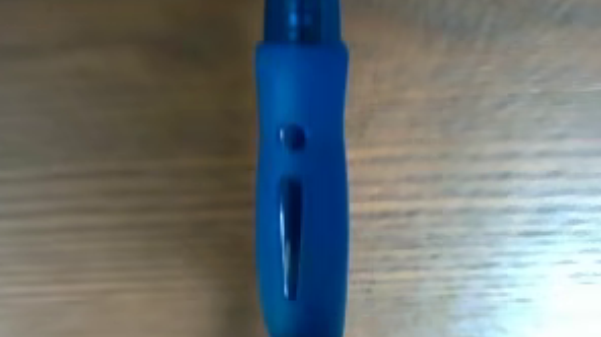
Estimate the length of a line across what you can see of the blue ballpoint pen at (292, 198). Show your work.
Real size ≈ 1.2 cm
Edges: (256, 198), (346, 198)
Apparent size = 346 − 256 = 90 px
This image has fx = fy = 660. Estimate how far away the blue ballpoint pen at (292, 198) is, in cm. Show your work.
Depth = focal length × real size ÷ apparent size = 660 × 1.2 ÷ 90 = 8.8 cm
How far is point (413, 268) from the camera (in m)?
0.113
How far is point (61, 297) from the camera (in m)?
0.117
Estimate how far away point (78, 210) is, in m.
0.112
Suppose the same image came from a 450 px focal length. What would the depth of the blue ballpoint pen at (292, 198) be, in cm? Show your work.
Depth = focal length × real size ÷ apparent size = 450 × 1.2 ÷ 90 = 6.0 cm
